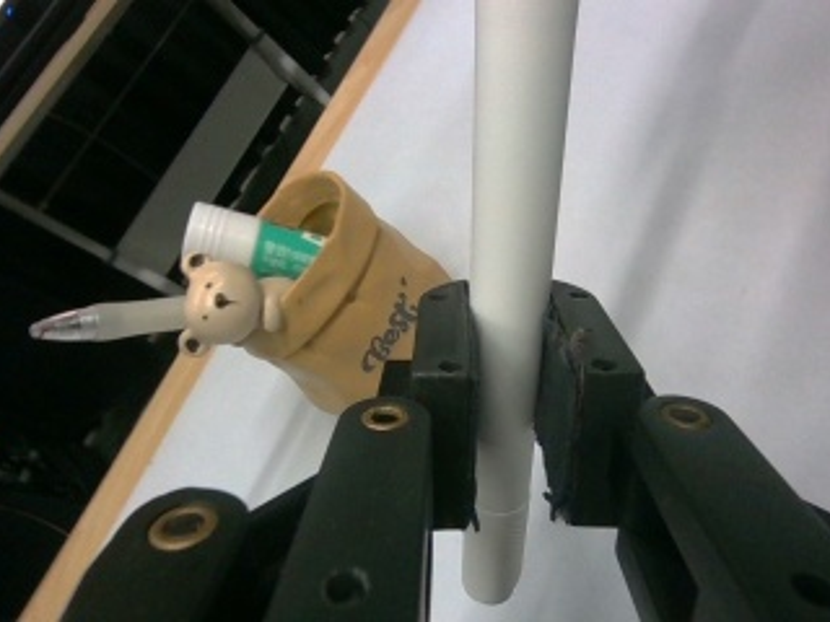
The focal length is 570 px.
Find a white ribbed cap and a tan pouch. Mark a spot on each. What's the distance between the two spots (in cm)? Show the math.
White ribbed cap: pixel (221, 231), depth ≈ 21.5 cm
Tan pouch: pixel (351, 301), depth ≈ 20.9 cm
Offset in the image plane ≈ 5.7 cm
Depth offset = 21.5 - 20.9 = 0.6 cm
Straight-line distance = √(offset in the image plane² + depth offset²) = √(5.7² + 0.6²) = 5.7 cm
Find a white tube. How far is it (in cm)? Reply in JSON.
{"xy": [522, 27], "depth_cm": 7.3}
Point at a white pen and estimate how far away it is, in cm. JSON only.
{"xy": [110, 320], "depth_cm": 17.5}
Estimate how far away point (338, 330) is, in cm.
20.9
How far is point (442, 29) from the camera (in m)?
0.400
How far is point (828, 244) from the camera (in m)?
0.171
